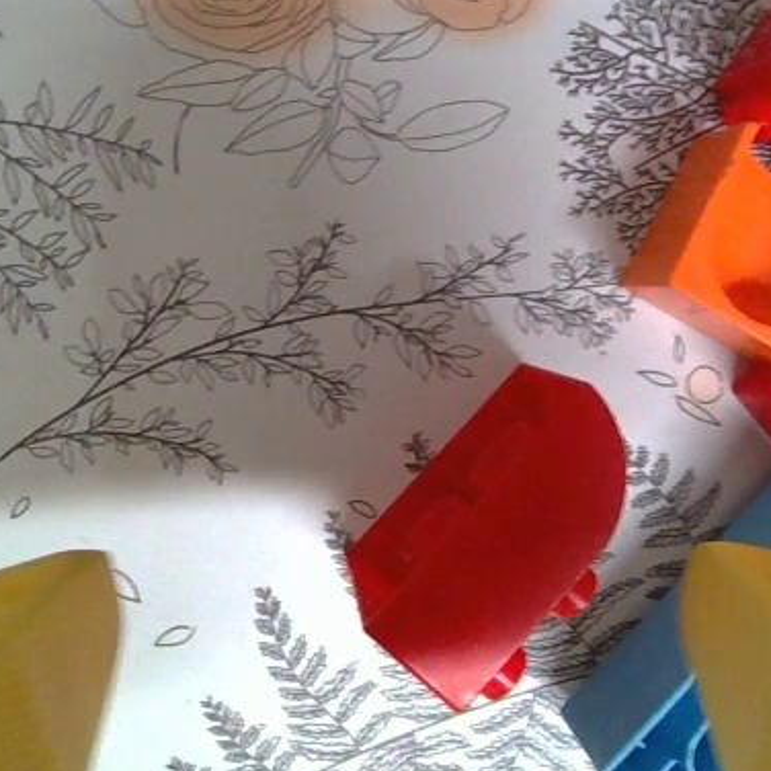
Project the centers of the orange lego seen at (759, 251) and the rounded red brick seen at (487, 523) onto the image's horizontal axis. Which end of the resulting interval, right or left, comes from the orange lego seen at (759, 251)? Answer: Right.
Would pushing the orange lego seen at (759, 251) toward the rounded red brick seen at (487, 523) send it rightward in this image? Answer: No.
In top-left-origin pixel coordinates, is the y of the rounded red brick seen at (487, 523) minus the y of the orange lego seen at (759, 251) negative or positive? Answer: Positive.
